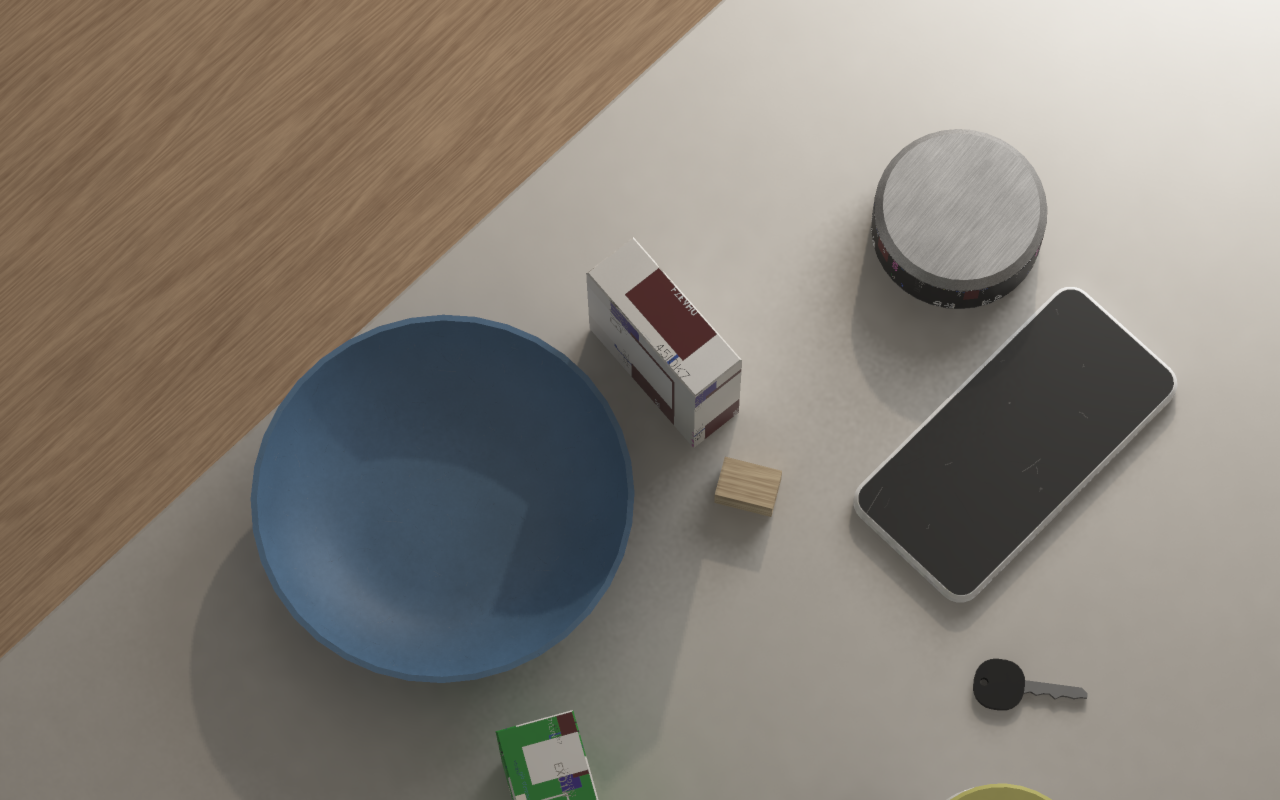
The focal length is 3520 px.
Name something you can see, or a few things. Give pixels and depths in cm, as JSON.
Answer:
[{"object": "block", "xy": [748, 486], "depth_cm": 170.0}, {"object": "key", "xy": [1013, 686], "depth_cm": 168.0}]

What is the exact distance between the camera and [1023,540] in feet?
5.568

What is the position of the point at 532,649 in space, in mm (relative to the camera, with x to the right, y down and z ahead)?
(-51, 117, 1656)

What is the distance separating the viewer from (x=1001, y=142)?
173.4cm

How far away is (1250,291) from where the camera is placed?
1.745m

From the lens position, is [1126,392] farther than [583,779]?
Yes

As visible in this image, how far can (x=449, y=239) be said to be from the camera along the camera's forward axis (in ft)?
8.124

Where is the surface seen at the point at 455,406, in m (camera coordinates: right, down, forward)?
(-0.090, 0.003, 1.722)

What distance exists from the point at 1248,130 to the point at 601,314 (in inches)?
13.65

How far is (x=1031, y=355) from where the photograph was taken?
1.726 meters

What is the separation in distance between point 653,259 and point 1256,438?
0.310 m

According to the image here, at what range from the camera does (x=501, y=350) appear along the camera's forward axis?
171.0cm

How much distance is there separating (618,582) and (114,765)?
0.840 feet

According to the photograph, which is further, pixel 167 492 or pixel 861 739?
pixel 167 492

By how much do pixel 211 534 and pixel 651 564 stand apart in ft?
0.703

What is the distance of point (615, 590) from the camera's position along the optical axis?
5.575ft

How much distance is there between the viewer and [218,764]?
1.674 metres

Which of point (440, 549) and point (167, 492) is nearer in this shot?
point (440, 549)
